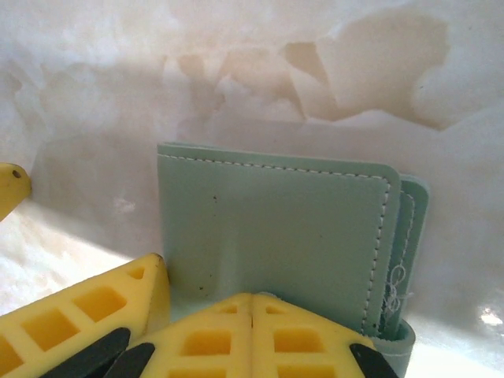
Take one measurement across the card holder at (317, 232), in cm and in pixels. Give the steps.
Physical span ≈ 7.6 cm
Edge pixels: (164, 246), (411, 271)
Span in the image = √((411 − 164)² + (271 − 246)²) = 248 px
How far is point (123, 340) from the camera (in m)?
0.07
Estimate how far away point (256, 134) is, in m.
0.10
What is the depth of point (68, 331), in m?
0.07
